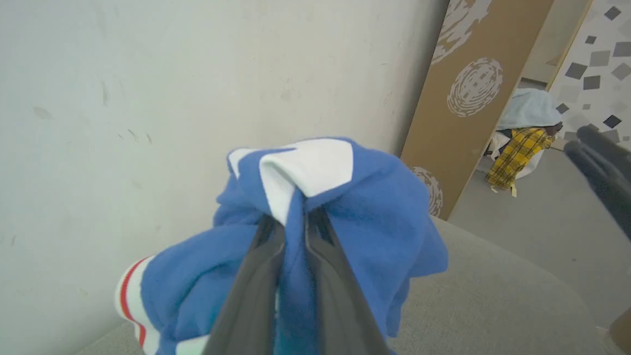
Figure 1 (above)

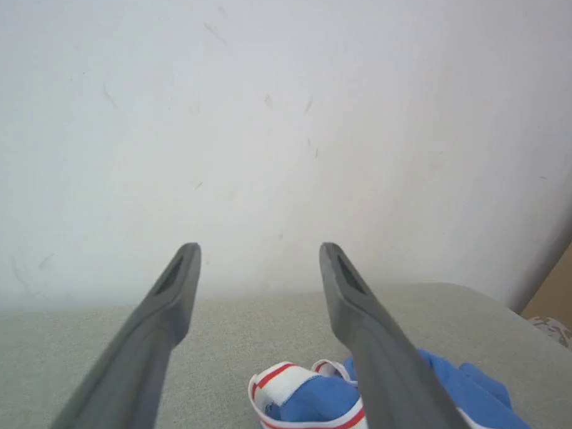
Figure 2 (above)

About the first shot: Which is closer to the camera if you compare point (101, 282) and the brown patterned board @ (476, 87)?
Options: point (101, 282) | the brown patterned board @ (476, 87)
point (101, 282)
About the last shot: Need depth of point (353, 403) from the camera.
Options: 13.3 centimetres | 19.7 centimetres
19.7 centimetres
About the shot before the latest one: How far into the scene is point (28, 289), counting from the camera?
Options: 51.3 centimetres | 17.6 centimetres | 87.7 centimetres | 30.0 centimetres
30.0 centimetres
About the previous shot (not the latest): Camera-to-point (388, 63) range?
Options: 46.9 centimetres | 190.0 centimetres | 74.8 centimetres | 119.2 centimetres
74.8 centimetres
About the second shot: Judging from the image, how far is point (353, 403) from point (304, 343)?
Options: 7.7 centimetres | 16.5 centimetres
16.5 centimetres
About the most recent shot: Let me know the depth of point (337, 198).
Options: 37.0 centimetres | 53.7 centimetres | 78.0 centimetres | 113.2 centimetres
53.7 centimetres
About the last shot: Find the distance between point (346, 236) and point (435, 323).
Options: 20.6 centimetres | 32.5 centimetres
20.6 centimetres
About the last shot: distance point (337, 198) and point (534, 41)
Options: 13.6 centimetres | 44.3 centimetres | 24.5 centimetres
44.3 centimetres
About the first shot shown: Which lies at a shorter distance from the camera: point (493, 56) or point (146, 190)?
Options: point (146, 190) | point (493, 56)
point (146, 190)
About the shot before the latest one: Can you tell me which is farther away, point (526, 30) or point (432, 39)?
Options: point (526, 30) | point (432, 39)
point (432, 39)
